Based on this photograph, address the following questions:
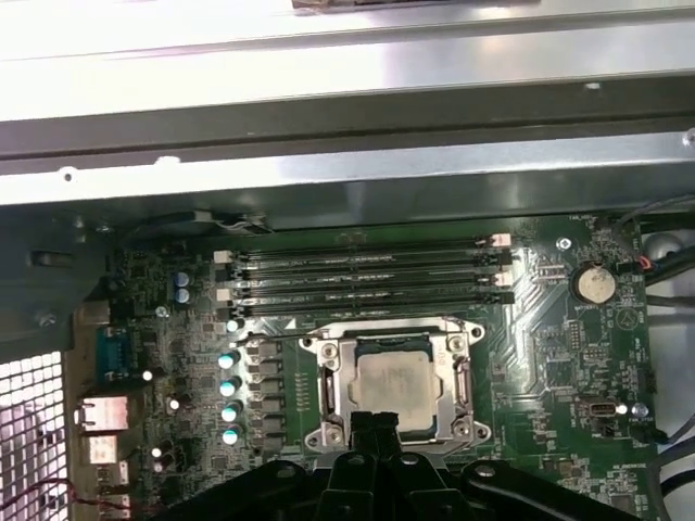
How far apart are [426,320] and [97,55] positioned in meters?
0.27

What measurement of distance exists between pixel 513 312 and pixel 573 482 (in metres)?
0.10

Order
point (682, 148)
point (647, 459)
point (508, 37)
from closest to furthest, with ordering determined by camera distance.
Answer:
1. point (682, 148)
2. point (647, 459)
3. point (508, 37)

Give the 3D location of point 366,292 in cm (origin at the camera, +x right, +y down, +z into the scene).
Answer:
(1.2, 1.5, 24.0)

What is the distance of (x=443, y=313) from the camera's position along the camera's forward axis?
0.786ft

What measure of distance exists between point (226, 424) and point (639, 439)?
227mm

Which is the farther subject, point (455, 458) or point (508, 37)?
point (508, 37)

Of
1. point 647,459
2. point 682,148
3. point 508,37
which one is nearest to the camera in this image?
point 682,148

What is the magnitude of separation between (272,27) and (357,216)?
5.89 inches

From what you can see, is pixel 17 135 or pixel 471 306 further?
pixel 471 306

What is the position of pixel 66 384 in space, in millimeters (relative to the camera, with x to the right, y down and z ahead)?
(-137, 59, 210)

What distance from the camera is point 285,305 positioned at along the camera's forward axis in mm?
242

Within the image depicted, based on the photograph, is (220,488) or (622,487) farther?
(622,487)

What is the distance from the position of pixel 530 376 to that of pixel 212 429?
18.0 cm

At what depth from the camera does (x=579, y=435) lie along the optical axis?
0.24m

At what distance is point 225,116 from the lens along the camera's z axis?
0.09 m

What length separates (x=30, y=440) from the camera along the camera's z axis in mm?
186

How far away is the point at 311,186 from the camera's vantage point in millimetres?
99

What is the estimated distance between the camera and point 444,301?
0.24 m

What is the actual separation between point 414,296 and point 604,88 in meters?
0.16

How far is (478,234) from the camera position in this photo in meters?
0.24

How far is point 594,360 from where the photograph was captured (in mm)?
237

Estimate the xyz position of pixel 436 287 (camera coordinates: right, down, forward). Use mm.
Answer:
(50, 12, 239)
